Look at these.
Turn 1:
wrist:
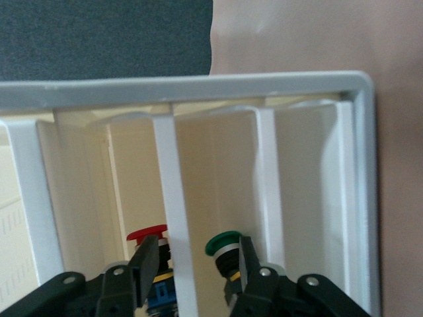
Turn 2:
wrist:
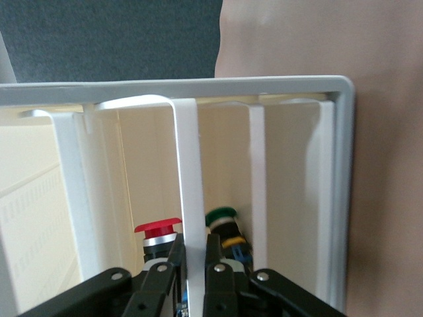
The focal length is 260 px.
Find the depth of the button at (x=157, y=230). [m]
roughly 0.198 m
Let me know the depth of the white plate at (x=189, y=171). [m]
roughly 0.140 m
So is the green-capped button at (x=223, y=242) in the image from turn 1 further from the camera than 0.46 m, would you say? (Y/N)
N
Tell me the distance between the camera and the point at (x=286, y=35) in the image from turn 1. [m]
roughly 0.285 m
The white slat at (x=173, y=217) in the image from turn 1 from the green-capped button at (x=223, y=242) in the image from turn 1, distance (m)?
roughly 0.094 m
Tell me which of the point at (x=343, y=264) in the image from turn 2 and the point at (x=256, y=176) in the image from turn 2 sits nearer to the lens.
the point at (x=256, y=176) in the image from turn 2
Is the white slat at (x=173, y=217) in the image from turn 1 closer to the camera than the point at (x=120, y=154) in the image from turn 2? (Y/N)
Y
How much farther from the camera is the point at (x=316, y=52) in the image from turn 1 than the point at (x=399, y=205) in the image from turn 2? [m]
0.057 m
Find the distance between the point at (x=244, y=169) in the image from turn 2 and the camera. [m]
roughly 0.235 m
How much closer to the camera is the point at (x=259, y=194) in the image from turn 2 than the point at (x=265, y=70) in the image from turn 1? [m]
0.125 m
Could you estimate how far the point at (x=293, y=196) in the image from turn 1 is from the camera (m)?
roughly 0.237 m
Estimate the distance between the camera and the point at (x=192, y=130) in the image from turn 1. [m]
roughly 0.224 m
